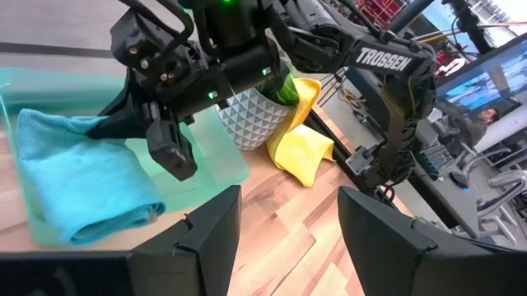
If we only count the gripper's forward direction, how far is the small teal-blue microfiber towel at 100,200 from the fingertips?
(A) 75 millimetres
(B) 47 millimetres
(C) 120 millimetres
C
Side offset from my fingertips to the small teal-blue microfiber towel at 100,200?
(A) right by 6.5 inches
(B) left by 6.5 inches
B
